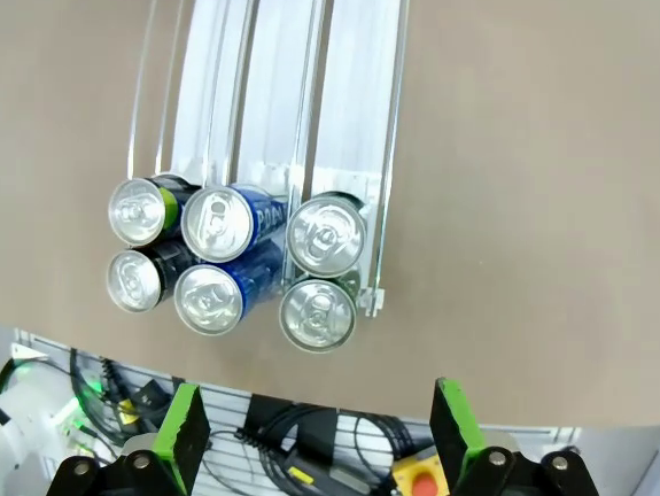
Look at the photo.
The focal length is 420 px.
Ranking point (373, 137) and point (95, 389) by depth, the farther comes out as point (95, 389).
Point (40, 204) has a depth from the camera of 17.4 inches.
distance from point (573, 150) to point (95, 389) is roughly 31.1 inches
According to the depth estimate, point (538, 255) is 15.2 inches from the camera.
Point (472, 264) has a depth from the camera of 15.5 inches.
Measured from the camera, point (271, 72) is 15.0 inches away.
